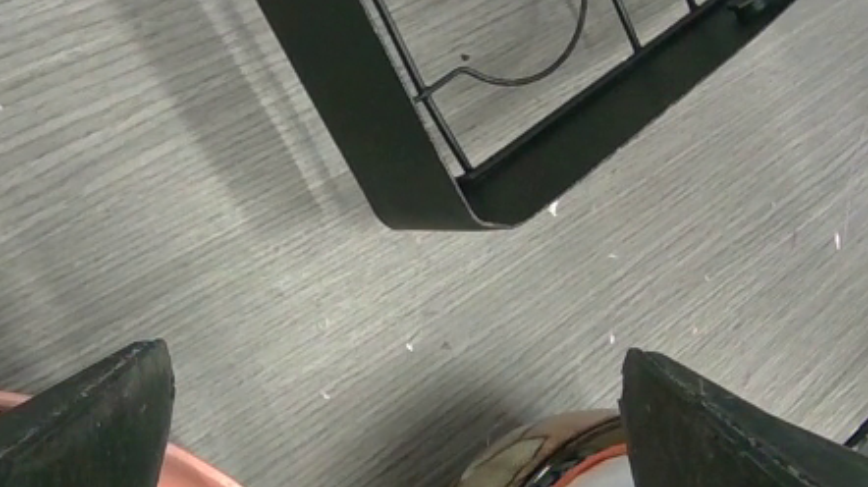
Q: Relative to my fingertips, how far to the side is the dish rack at (486,79)?
Options: 2.9 centimeters right | 2.9 centimeters left
A: 2.9 centimeters right
Q: depth of the dish rack at (486,79)
Options: 13.2 centimeters | 57.0 centimeters | 27.4 centimeters | 118.3 centimeters
A: 27.4 centimeters
